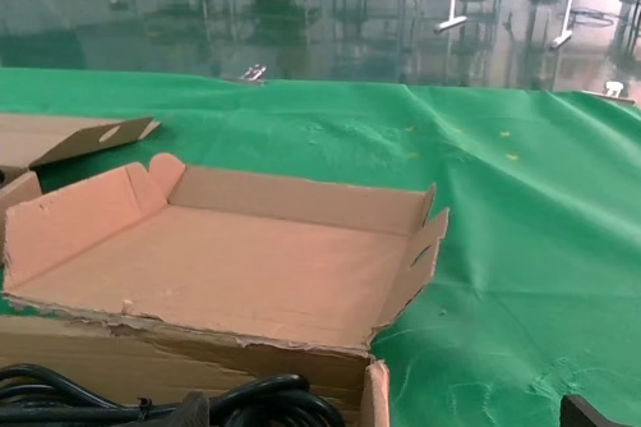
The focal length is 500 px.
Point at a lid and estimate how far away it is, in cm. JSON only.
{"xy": [271, 257], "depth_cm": 36.8}
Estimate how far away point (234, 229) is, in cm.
40.9
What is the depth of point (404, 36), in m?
3.381
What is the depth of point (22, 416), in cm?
24.2
